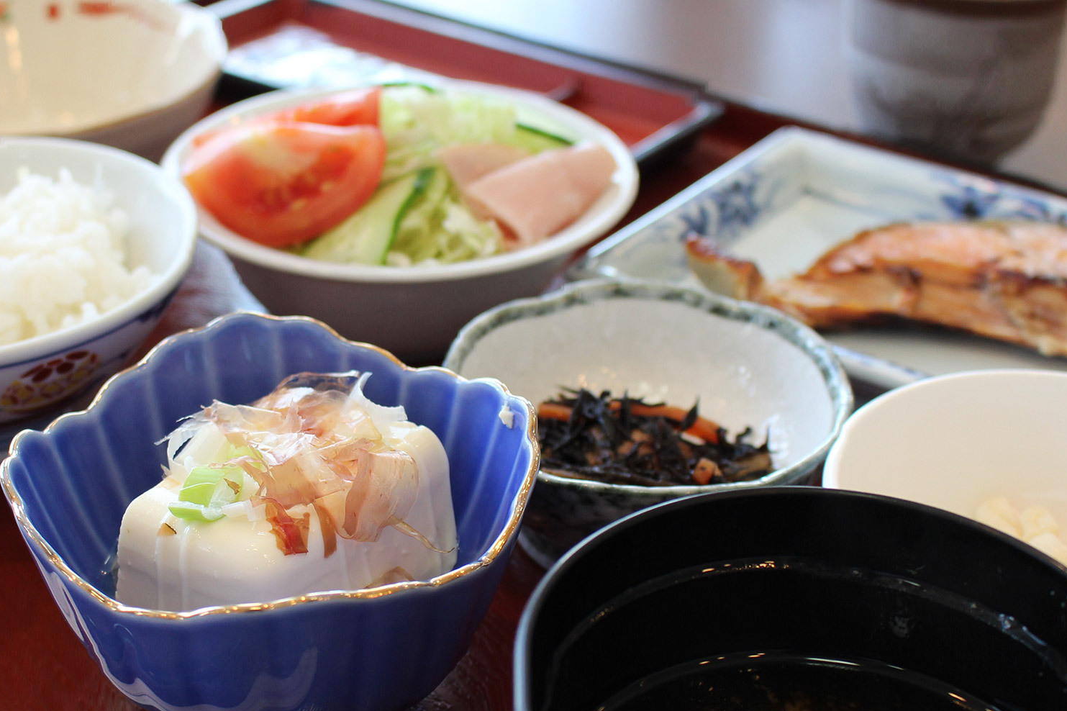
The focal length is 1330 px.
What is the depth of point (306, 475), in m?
0.260
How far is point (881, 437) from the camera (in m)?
0.289
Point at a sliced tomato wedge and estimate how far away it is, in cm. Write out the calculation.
Pixel: (285, 178)
Edges: (188, 188), (381, 168)
Span in the image = sqrt((381 - 188)**2 + (188 - 168)**2) = 194 px
Real span ~ 5.6 cm
Distance = focal length * real span / span in the image = 1330 * 5.6 / 194 = 38.4 cm
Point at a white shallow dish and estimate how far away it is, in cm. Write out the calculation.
Pixel: (413, 291)
Edges: (236, 265), (620, 218)
Span in the image = sqrt((620 - 236)**2 + (265 - 218)**2) = 387 px
Real span ~ 10.9 cm
Distance = focal length * real span / span in the image = 1330 * 10.9 / 387 = 37.5 cm
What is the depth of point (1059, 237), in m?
0.433
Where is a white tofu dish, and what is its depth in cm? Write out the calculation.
Pixel: (289, 501)
Edges: (119, 542), (445, 467)
Span in the image = sqrt((445 - 119)**2 + (542 - 467)**2) = 335 px
Real span ~ 6.6 cm
Distance = focal length * real span / span in the image = 1330 * 6.6 / 335 = 26.2 cm
